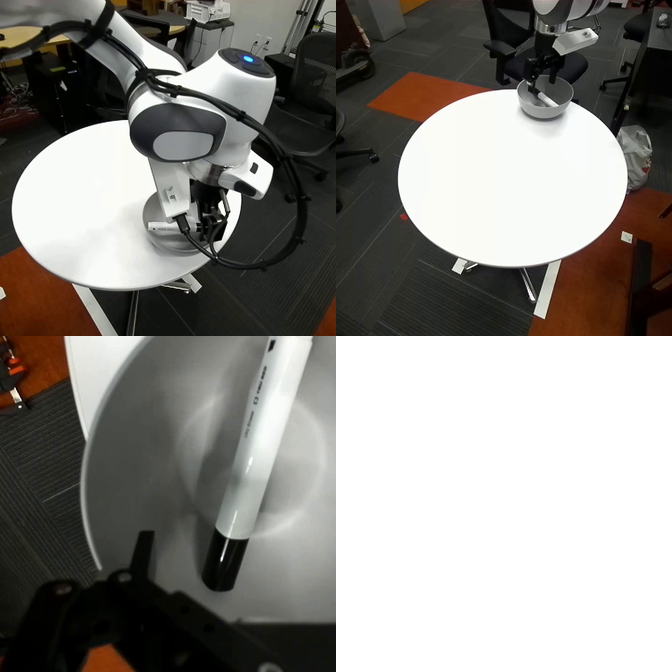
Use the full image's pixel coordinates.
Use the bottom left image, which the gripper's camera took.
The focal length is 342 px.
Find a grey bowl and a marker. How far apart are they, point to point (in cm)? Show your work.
Grey bowl: at (142, 452), depth ~ 16.6 cm
Marker: at (261, 438), depth ~ 16.5 cm
Offset in the image plane ~ 5.8 cm
Depth offset = 16.6 - 16.5 = 0.1 cm
Total distance = sqrt(offset in the image plane**2 + depth offset**2) = sqrt(5.8**2 + 0.1**2) = 5.8 cm
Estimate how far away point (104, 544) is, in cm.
14.5
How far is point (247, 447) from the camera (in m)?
0.17
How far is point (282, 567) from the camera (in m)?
0.21
